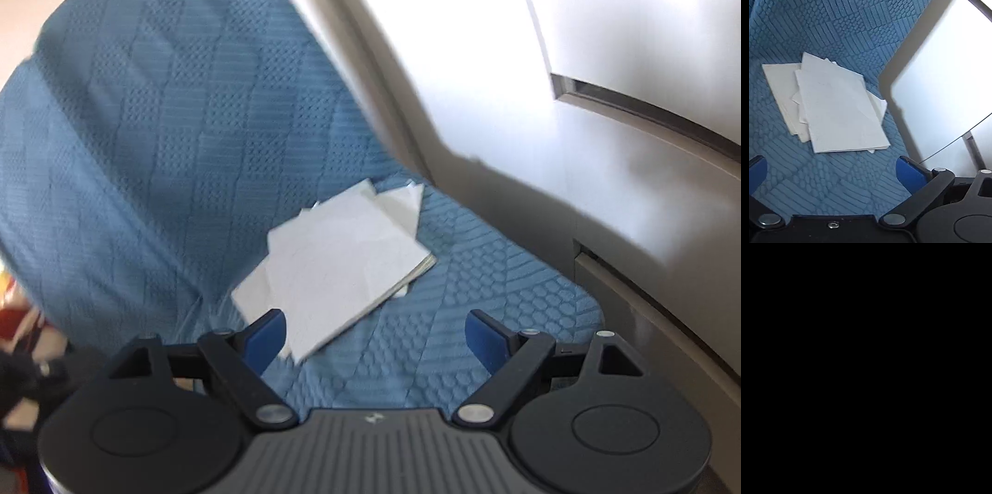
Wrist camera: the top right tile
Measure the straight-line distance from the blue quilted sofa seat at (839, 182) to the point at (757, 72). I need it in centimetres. 26.7 centimetres.
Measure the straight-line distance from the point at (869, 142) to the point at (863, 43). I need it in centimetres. 23.8 centimetres.
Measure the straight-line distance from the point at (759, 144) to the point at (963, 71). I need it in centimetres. 47.6 centimetres.
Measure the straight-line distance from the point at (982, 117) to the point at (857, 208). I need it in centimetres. 34.2 centimetres.
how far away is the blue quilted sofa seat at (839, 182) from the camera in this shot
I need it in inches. 13.7 inches.
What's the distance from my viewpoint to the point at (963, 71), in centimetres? 49.0 centimetres.
